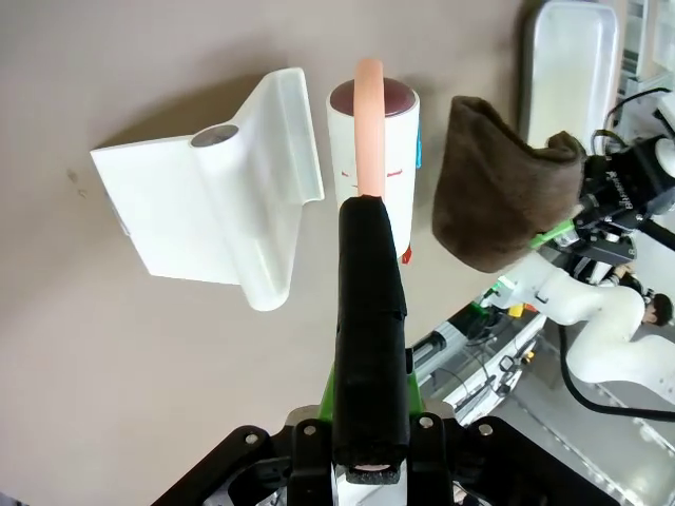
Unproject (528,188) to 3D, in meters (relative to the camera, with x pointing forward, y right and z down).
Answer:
(0.252, 0.139, -0.051)

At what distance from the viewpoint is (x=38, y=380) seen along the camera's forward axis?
23.7 cm

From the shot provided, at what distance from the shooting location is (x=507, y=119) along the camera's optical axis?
41.0cm

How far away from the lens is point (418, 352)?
90.1cm

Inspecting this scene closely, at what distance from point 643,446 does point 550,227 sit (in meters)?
3.232

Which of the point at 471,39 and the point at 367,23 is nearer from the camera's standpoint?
the point at 367,23

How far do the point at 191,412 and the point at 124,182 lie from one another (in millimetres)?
268

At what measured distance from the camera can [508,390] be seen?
4.443 ft

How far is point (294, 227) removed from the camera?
0.255 meters

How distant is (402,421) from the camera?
0.086m

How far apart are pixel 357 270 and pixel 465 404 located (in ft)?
3.736

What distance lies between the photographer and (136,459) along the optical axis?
352mm

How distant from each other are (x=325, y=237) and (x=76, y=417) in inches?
11.60

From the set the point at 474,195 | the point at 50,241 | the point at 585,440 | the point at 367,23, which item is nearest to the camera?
the point at 50,241

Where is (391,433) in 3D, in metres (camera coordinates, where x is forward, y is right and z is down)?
(0.083, 0.013, 0.041)

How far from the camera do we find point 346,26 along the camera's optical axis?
9.57 inches

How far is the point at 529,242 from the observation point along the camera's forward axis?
11.45 inches

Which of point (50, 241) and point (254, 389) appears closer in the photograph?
point (50, 241)

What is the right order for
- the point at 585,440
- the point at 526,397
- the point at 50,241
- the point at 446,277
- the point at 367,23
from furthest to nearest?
the point at 526,397, the point at 585,440, the point at 446,277, the point at 367,23, the point at 50,241

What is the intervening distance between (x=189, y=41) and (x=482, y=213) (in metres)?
0.256

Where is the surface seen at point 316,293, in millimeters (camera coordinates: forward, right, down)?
(378, -20, 34)

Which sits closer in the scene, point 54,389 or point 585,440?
point 54,389

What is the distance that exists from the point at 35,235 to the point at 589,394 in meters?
3.425
